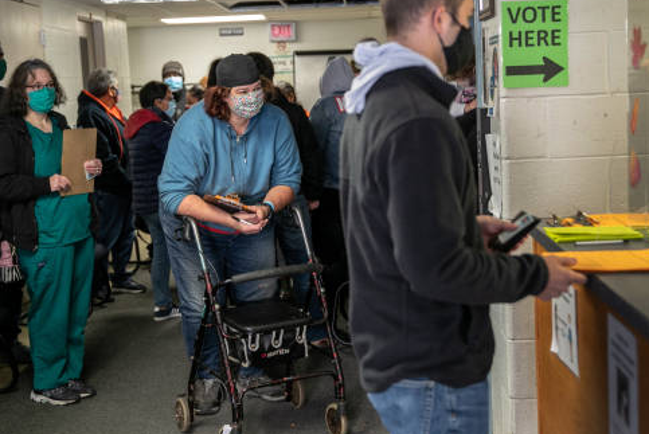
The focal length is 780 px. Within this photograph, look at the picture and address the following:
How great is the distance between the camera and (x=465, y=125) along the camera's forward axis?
129 inches

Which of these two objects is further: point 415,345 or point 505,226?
point 505,226

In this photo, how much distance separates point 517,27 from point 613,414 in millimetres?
1316

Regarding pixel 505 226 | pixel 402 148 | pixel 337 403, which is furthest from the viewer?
pixel 337 403

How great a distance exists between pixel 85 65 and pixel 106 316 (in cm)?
412

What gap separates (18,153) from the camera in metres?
3.56

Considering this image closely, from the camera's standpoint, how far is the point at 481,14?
2.72 meters

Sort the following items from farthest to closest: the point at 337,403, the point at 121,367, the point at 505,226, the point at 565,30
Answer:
the point at 121,367
the point at 337,403
the point at 565,30
the point at 505,226

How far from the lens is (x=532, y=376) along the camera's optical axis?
2.66 metres

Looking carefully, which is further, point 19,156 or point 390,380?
point 19,156

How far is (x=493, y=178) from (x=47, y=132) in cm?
213

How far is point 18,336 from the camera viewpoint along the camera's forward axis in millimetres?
4758

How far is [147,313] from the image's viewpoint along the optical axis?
537 cm

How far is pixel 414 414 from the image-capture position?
59.6 inches

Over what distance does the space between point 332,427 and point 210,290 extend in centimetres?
79

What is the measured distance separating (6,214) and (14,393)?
3.12 ft

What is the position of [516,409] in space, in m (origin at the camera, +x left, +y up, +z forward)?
(-0.65, -0.65, 2.66)

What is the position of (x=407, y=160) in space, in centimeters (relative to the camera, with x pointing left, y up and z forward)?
(-14, 10, 135)

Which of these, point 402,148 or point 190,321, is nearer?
point 402,148

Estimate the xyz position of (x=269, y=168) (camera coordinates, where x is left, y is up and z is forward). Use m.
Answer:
(0.24, 0.21, 3.38)

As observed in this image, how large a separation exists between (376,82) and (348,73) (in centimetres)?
298

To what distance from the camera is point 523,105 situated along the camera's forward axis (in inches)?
99.5

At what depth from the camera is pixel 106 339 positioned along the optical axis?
4.83 m
